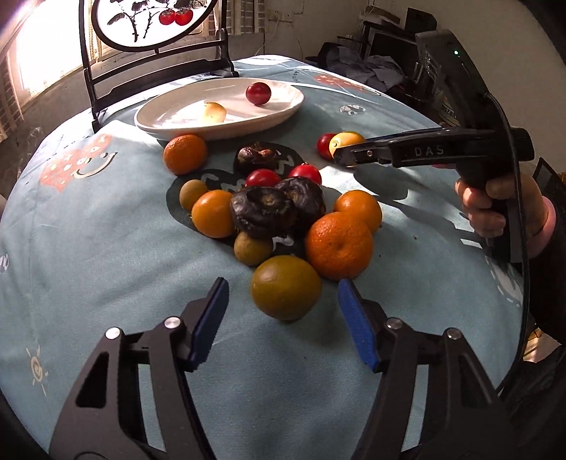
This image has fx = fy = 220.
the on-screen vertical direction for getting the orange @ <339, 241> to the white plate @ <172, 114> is up
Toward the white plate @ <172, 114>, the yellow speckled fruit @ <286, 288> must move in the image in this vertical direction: up.
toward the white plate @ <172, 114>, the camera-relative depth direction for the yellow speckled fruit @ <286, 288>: farther
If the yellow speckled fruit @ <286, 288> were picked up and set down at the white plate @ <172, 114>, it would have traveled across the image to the left.
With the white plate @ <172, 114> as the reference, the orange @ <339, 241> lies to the right in the picture.
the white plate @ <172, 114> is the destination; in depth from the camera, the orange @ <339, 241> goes farther
